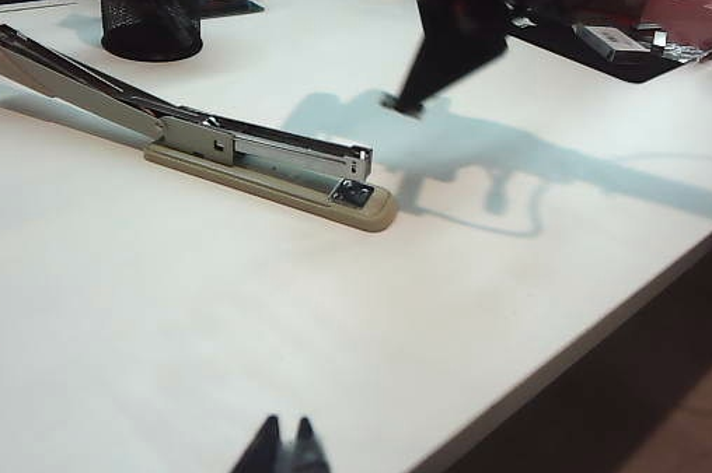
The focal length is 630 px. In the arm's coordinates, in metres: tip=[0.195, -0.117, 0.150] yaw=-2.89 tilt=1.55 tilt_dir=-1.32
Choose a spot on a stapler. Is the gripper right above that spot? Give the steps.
Stapler: pixel (316, 177)
Where the gripper would land: below the picture
Error right in the picture ≈ -0.009 m
Error up in the picture ≈ 0.279 m
Picture right, in the arm's axes = (cos(yaw), sin(yaw)) = (cos(-2.89), sin(-2.89)) = (-0.969, -0.249)
Picture up, in the arm's axes = (-sin(yaw), cos(yaw)) = (0.249, -0.969)
Move = error right × picture right + error up × picture up = -0.009 × (-0.969, -0.249) + 0.279 × (0.249, -0.969) = (0.078, -0.268) m
Target = tip + move = (0.195, -0.117) + (0.078, -0.268) = (0.273, -0.385) m
Distance to move = √(0.078² + (-0.268)²) = 0.279 m
Lined up (within 0.02 m)? 0.279 ≥ 0.02, so no
